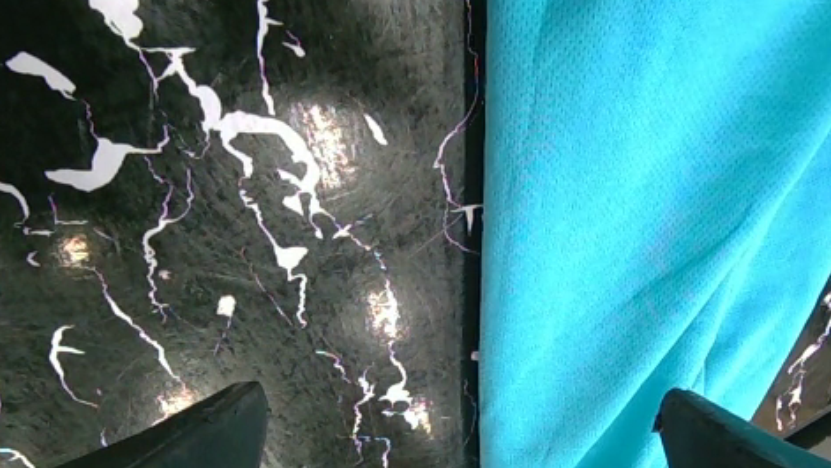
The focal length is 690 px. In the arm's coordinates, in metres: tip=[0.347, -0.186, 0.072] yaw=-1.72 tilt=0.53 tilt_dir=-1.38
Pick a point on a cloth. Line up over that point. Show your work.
Cloth: at (715, 46)
Where the gripper would land: (363, 255)
Offset right in the picture ≈ 0.092 m
Offset up in the picture ≈ 0.049 m
Picture right, in the arm's axes = (cos(yaw), sin(yaw)) = (cos(-1.72), sin(-1.72)) = (-0.149, -0.989)
Picture up, in the arm's axes = (-sin(yaw), cos(yaw)) = (0.989, -0.149)
Move = offset right · picture right + offset up · picture up = 0.092 · (-0.149, -0.989) + 0.049 · (0.989, -0.149) = (0.035, -0.098) m
New position = tip + move = (0.347, -0.186) + (0.035, -0.098) = (0.382, -0.284) m
Distance to move = √(0.035² + (-0.098)²) = 0.104 m
Lined up before moving (within 0.02 m)? 0.104 ≥ 0.02, so no
